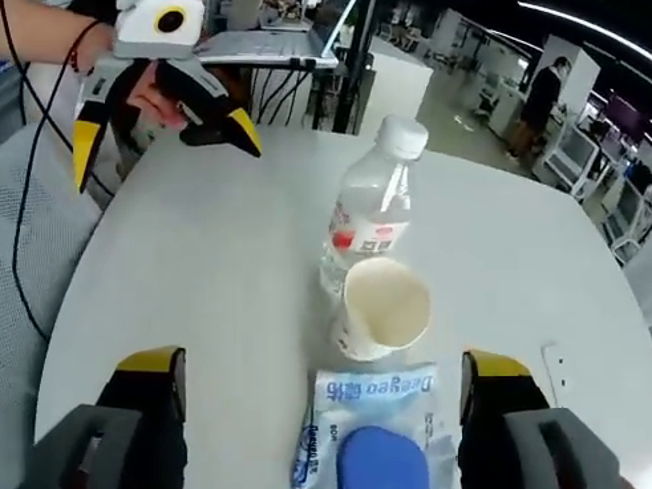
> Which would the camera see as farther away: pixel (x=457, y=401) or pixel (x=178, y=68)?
Pixel (x=457, y=401)
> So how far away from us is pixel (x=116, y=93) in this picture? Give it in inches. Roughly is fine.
About 6 inches
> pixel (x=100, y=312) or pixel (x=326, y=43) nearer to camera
Pixel (x=100, y=312)
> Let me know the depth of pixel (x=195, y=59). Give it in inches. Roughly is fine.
About 8 inches
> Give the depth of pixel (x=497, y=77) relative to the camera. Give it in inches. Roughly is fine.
About 119 inches
